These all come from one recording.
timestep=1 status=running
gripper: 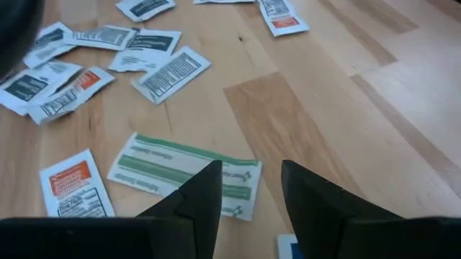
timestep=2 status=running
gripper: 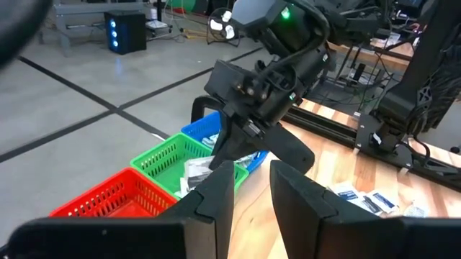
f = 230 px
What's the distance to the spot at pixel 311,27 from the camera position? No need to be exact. Approximately 10 inches
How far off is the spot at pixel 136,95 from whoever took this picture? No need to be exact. Approximately 92 inches
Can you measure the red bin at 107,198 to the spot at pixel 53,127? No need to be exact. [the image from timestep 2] Approximately 74 inches
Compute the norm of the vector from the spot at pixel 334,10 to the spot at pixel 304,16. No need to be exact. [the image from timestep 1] Approximately 1 inch
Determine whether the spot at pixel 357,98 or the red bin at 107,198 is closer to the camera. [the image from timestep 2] The red bin at 107,198
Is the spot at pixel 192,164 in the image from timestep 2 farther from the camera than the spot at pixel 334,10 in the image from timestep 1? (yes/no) Yes
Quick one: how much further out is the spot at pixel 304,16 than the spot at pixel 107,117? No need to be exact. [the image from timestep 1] Approximately 2 inches
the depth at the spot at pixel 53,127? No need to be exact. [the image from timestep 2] Approximately 70 inches
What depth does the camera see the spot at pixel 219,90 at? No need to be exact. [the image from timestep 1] Approximately 7 inches
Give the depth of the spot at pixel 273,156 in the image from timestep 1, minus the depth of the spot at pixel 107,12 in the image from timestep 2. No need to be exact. -112 inches
